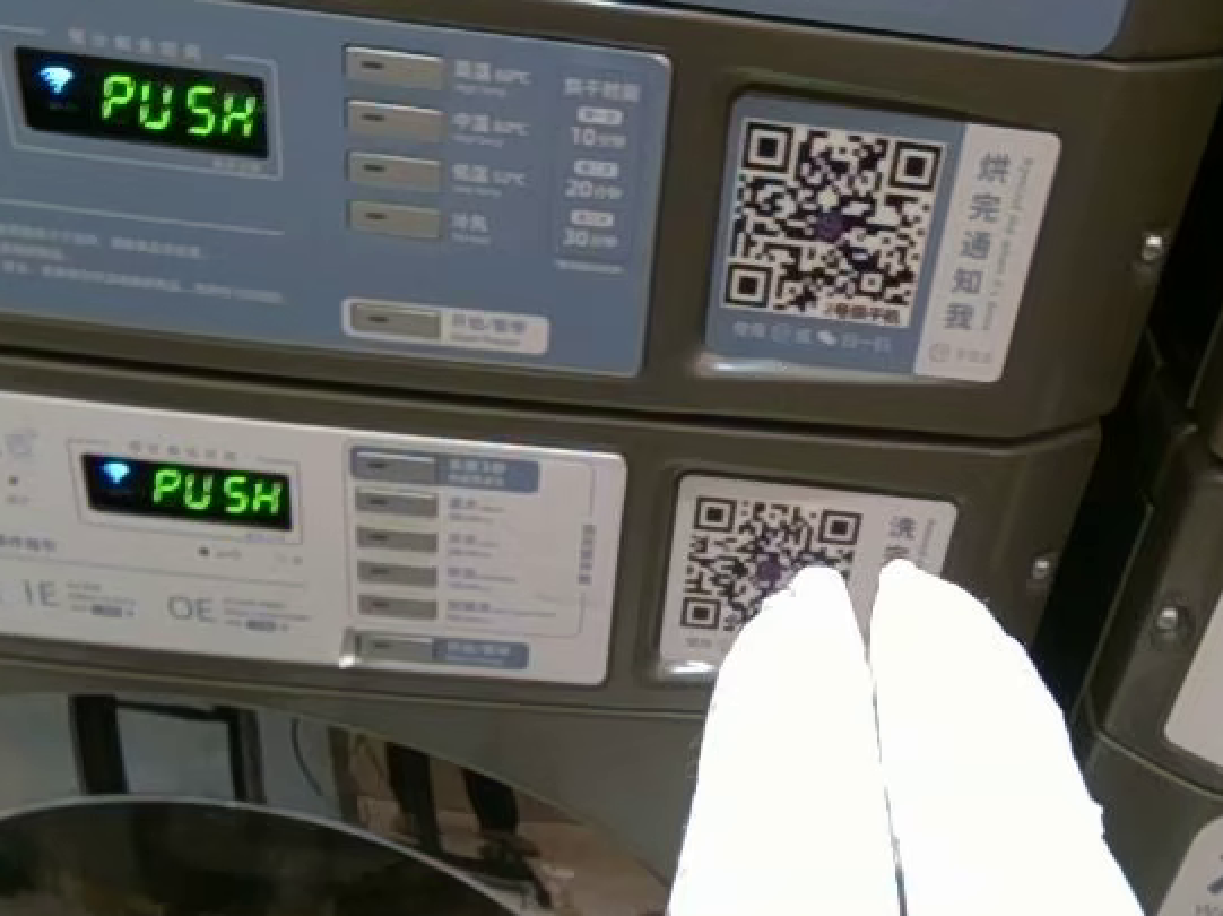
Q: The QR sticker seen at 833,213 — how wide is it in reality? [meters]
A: 0.063 m
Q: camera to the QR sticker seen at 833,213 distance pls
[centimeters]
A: 45.4 cm
